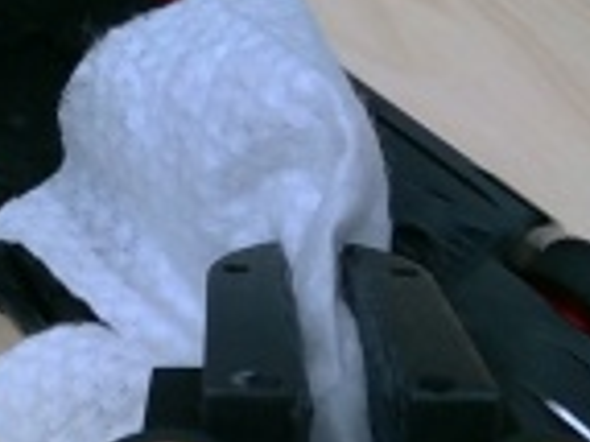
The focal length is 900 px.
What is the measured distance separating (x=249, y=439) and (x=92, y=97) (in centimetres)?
5.0

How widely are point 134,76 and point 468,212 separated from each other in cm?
5.5

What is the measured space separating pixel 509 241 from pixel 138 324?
0.058 meters

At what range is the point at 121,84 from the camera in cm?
9.9

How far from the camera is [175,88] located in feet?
0.316

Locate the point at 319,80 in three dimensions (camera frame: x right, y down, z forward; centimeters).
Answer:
(0.2, -1.5, 9.4)

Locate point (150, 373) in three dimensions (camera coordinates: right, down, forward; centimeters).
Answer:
(-1.4, 1.5, 8.6)

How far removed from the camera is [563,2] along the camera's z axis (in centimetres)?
22.4

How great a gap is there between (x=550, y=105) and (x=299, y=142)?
0.407 ft

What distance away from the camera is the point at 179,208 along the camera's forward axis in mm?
95

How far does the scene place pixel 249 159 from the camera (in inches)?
3.65

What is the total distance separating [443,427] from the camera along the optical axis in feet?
0.231

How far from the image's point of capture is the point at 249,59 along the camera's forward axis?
0.095 m

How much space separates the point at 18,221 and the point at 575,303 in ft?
0.237

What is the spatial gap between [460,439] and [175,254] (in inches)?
1.50

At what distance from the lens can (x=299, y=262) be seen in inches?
3.57

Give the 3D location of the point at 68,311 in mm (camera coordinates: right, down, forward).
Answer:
(-25, 10, 97)

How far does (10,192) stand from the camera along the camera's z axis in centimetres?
14.1
